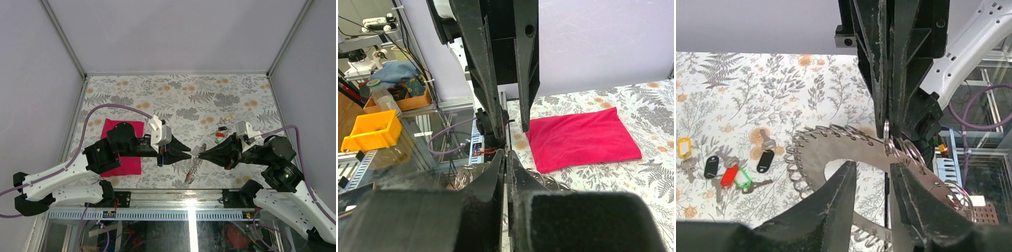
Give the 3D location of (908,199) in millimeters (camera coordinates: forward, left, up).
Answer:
(95, -20, -23)

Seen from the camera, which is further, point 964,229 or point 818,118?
point 818,118

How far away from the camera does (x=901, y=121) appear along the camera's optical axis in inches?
6.49

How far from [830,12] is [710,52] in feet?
1.006

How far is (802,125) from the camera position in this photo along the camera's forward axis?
0.634 m

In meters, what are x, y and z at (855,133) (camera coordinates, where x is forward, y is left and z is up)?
(0.178, -0.007, -0.005)

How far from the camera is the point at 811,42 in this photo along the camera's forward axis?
801 millimetres

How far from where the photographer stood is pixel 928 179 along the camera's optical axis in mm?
164

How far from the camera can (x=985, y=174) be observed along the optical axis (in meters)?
0.539

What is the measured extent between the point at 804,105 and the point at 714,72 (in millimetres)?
239

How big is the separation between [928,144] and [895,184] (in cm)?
42.3

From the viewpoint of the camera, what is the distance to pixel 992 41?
45.7 centimetres

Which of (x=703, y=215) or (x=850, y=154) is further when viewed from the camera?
(x=703, y=215)

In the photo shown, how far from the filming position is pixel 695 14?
77.2 centimetres

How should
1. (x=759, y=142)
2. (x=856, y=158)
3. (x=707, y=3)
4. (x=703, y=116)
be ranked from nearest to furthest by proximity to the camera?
(x=856, y=158)
(x=759, y=142)
(x=703, y=116)
(x=707, y=3)

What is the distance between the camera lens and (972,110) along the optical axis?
2.075 ft

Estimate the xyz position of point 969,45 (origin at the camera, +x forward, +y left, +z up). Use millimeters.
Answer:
(455, -189, 122)

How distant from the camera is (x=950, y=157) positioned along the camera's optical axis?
56.5 centimetres

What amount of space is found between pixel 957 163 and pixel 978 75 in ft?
0.841

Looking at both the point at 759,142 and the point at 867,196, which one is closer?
the point at 867,196

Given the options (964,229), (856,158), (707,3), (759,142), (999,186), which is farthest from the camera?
(707,3)

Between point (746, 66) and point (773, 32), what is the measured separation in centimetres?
11.2

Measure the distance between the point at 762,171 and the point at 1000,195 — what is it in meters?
0.418
